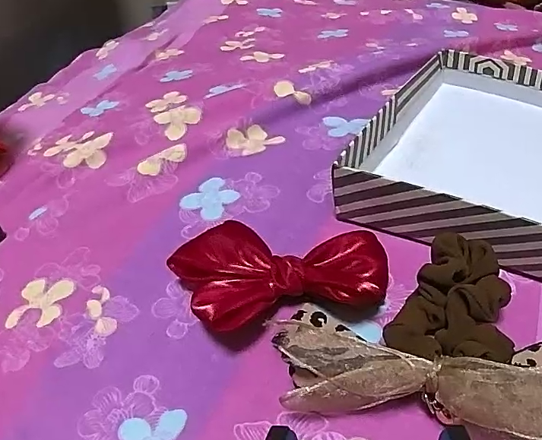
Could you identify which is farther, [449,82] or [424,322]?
[449,82]

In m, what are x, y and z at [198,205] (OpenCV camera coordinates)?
(-0.047, -0.010, 0.303)

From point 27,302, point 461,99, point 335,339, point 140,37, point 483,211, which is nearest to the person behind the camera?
point 335,339

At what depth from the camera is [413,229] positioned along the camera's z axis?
245mm

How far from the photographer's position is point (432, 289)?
0.20 metres

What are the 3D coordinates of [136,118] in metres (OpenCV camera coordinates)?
(-0.131, -0.100, 0.432)

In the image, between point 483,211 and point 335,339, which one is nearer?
point 335,339

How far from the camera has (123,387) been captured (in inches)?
8.06

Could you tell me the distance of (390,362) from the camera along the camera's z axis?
164 mm

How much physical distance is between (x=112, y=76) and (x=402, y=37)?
354mm

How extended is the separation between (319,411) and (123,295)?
0.13 metres

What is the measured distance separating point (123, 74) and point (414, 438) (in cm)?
51.7

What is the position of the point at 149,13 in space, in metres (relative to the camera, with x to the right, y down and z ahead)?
(-0.473, -0.773, 1.580)

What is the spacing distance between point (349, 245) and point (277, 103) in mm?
179

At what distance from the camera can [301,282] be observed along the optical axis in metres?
0.22

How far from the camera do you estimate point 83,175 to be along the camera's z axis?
13.62 inches

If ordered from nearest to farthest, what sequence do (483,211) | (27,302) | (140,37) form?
(483,211) < (27,302) < (140,37)

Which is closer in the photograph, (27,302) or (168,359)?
(168,359)

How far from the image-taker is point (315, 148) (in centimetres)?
33.9

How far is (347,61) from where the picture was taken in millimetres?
418

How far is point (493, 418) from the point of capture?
0.445 feet

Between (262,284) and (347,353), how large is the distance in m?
0.06

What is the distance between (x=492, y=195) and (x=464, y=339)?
0.13 meters
